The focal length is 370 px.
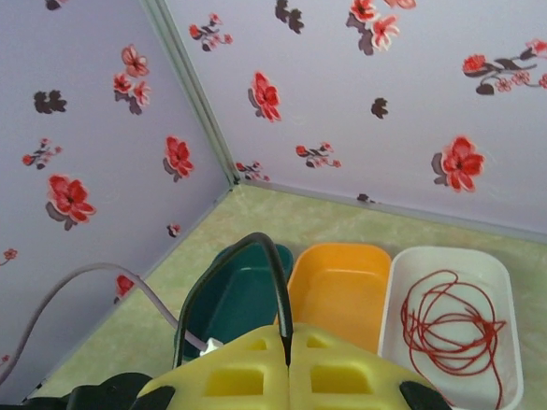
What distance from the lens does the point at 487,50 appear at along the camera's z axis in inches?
19.79

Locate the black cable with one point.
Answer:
[280, 284]

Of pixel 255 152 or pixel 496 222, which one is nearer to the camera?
pixel 496 222

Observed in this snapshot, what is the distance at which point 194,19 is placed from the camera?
773mm

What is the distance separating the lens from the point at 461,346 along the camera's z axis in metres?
0.506

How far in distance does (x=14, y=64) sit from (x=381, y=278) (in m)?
0.734

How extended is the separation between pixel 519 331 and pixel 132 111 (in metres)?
0.823

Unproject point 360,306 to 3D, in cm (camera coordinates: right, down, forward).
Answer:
(14.6, 17.1, 60.9)

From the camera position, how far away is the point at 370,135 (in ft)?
2.328

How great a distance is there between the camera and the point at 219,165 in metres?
1.036

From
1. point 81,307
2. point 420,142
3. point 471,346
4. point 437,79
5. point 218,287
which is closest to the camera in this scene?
point 471,346

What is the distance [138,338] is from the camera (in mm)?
703

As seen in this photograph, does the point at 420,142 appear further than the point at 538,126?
Yes

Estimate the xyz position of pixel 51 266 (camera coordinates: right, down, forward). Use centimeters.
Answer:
(-44.6, 12.4, 73.6)

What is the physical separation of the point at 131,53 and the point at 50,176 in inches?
12.16

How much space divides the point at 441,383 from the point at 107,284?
705 millimetres

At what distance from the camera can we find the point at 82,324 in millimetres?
810

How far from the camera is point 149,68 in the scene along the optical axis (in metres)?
0.816
